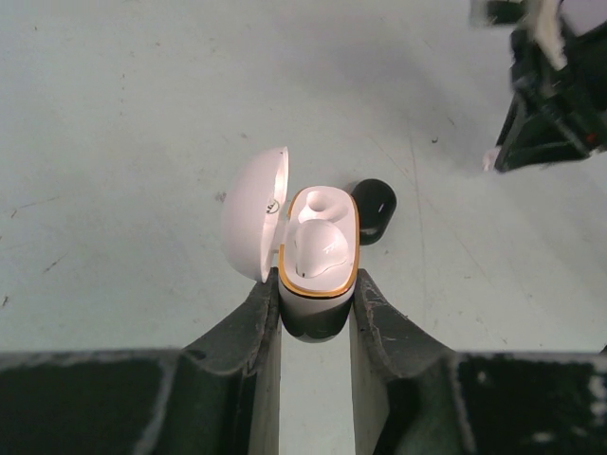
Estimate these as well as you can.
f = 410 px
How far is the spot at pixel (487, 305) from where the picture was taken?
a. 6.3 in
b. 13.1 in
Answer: b. 13.1 in
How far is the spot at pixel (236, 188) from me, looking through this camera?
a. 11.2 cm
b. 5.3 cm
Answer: a. 11.2 cm
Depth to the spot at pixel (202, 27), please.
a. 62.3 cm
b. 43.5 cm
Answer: b. 43.5 cm
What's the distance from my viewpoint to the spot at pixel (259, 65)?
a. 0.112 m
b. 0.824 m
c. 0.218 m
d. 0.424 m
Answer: d. 0.424 m
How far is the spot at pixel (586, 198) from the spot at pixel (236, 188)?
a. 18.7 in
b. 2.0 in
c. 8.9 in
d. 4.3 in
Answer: a. 18.7 in
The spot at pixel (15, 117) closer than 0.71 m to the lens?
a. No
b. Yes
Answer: b. Yes
